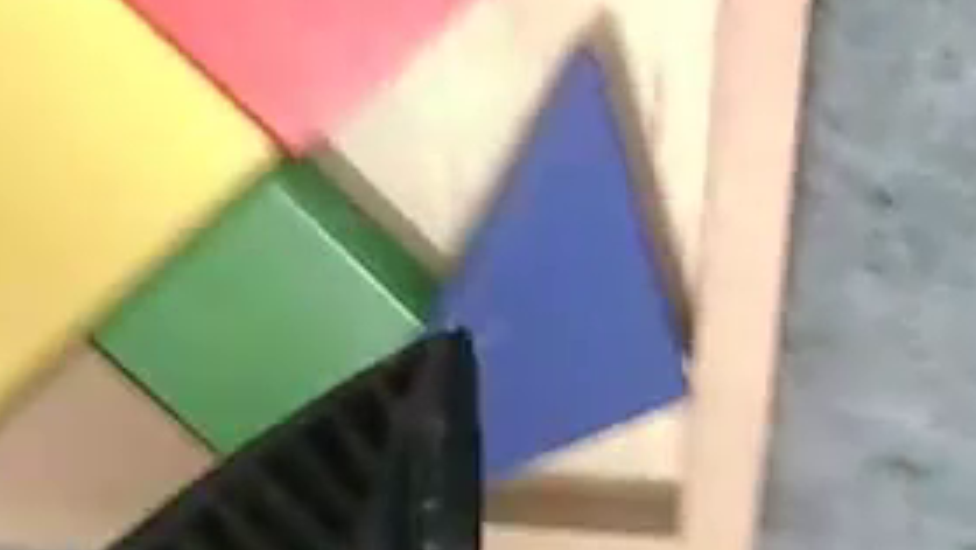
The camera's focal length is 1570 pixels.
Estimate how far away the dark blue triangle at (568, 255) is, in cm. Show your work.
Real span ≈ 2.8 cm
Edge pixels: (438, 294), (653, 231)
Span in the image = √((653 - 438)² + (294 - 231)²) = 224 px
Distance from the camera = focal length × real span / span in the image = 1570 × 2.8 / 224 = 19.6 cm
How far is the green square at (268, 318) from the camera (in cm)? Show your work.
Real span ≈ 3.6 cm
Edge pixels: (169, 411), (371, 223)
Span in the image = √((371 - 169)² + (411 - 223)²) = 276 px
Distance from the camera = focal length × real span / span in the image = 1570 × 3.6 / 276 = 20.5 cm
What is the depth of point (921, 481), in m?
0.212
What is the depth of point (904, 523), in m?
0.214
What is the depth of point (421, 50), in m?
0.190
